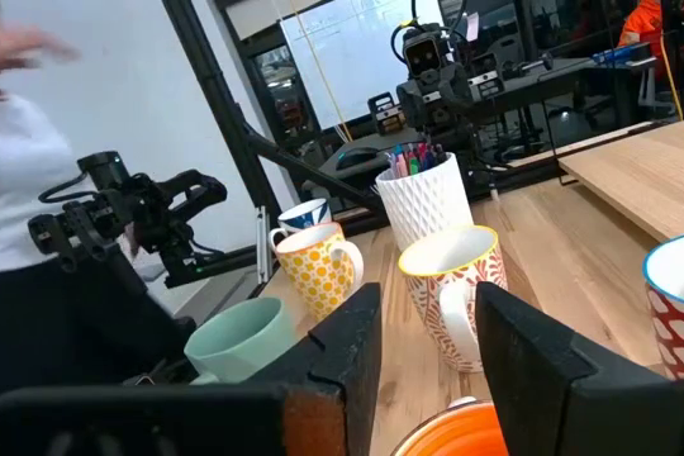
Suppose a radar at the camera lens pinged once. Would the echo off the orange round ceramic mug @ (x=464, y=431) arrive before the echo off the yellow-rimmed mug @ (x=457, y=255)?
yes

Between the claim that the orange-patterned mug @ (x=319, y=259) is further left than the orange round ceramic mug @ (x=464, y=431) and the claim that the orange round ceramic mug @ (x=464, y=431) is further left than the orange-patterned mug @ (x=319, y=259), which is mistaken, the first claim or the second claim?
the second claim

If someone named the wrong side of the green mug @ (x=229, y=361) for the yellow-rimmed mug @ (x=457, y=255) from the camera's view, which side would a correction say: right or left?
right

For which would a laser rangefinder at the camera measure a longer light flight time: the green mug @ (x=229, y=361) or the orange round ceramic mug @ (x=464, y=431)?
the green mug

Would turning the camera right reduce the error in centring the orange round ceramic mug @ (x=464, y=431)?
yes

